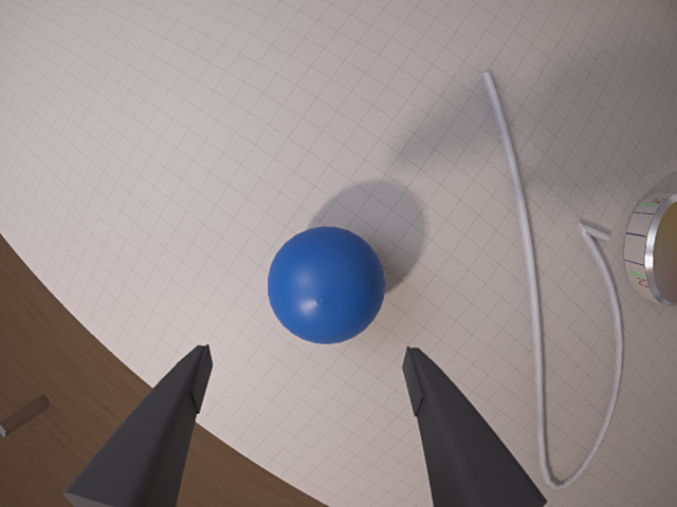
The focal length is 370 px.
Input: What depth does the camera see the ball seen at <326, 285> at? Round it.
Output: 18 centimeters.
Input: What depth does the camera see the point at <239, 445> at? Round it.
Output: 27 centimeters.
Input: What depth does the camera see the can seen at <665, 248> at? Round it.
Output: 19 centimeters.
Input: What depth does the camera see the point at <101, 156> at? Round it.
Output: 24 centimeters.
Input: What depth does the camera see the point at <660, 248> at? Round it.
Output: 19 centimeters.
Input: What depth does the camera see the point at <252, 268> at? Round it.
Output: 25 centimeters.
